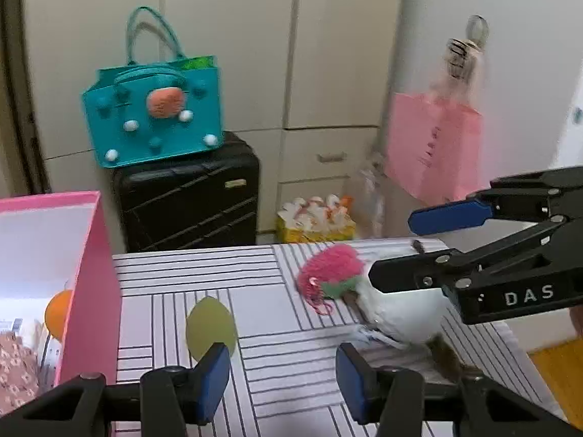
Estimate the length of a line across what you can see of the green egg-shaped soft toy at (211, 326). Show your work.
Real span ≈ 3.6 cm
Edges: (185, 331), (234, 323)
Span in pixels = √((234 − 185)² + (331 − 323)²) = 50 px
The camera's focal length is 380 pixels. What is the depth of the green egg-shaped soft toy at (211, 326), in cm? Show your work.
Distance = focal length × real span / span in pixels = 380 × 3.6 / 50 = 27.4 cm
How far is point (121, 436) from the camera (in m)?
0.222
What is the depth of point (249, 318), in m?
0.319
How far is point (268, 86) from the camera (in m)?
0.950
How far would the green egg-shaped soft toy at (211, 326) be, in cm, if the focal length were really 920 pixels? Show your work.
Distance = focal length × real span / span in pixels = 920 × 3.6 / 50 = 66.2 cm
